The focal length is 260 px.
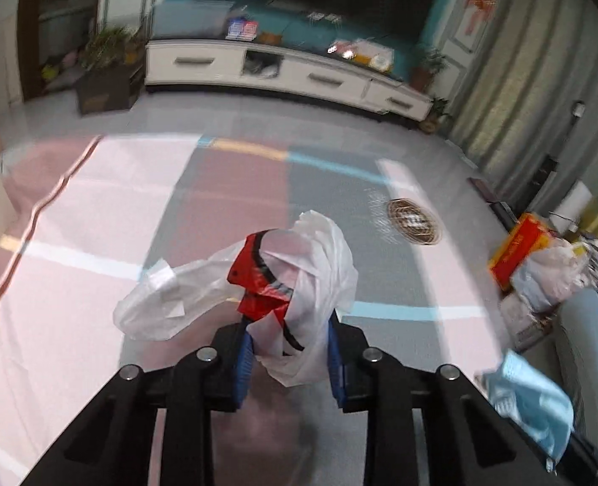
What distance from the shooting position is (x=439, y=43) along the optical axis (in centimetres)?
146.3

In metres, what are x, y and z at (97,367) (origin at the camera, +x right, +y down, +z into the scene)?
(-0.127, 0.080, 0.114)

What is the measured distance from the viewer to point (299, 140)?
1229 millimetres

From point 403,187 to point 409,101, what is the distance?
5.927 ft

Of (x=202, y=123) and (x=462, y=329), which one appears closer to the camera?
(x=462, y=329)

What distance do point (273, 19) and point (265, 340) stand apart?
1.92 metres

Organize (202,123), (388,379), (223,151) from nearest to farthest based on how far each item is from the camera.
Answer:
(388,379)
(223,151)
(202,123)

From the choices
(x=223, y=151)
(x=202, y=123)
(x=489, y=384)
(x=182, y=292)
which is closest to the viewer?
(x=182, y=292)

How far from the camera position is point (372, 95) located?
159.6cm

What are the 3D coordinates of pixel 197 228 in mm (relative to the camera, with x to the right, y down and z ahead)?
(-85, -12, 207)

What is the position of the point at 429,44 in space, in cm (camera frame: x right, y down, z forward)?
(109.9, -163.5, 147.1)

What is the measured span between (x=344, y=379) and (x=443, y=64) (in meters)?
2.55

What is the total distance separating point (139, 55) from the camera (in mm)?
1083

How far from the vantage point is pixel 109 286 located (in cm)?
15.1

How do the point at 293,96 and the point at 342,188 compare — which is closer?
the point at 342,188

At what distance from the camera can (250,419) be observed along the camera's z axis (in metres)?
0.13

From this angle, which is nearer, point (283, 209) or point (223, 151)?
point (283, 209)

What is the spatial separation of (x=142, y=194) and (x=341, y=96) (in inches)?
67.79

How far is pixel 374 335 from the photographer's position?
0.619 feet

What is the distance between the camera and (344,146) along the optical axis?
51.98 inches

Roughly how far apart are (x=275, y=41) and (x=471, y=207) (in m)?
1.61

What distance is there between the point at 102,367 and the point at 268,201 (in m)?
0.20

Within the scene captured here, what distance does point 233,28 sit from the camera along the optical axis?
1.13 m
